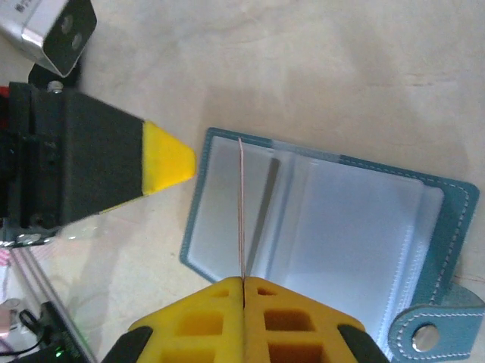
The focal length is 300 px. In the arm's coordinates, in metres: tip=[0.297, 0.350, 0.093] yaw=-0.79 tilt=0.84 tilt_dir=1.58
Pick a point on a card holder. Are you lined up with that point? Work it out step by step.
Card holder: pixel (362, 236)
Where the gripper would land if lowered straight down: (332, 261)
Offset right in the image ≈ 0.015 m
Offset up in the image ≈ 0.014 m
Image right, in the arm's axes = (cos(yaw), sin(yaw)) = (cos(-0.79), sin(-0.79)) = (0.704, -0.710)
Image up, in the arm's axes = (-sin(yaw), cos(yaw)) = (0.710, 0.704)
Move = offset right × image right + offset up × image up = 0.015 × (0.704, -0.710) + 0.014 × (0.710, 0.704) = (0.020, -0.001) m
Goal = tip + move = (0.297, 0.350) + (0.020, -0.001) = (0.317, 0.349) m
Length of the move = √(0.020² + (-0.001)²) = 0.02002 m
Lined up (within 0.02 m)? 0.02002 ≥ 0.02, so no
